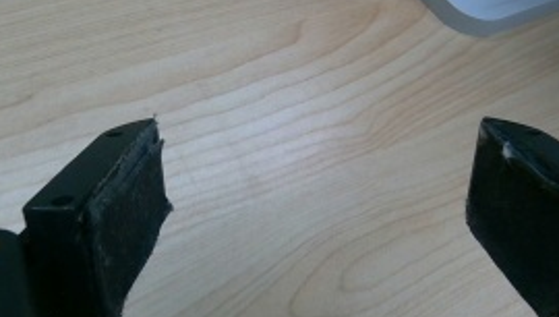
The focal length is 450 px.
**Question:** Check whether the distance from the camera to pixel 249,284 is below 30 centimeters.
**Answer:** Yes

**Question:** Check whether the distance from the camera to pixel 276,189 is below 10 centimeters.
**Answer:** No

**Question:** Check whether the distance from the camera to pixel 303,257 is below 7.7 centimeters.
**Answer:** No

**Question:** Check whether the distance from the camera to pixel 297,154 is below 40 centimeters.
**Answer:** Yes

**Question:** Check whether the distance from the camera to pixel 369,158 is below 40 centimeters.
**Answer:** Yes

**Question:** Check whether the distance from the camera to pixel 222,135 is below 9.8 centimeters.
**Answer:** No

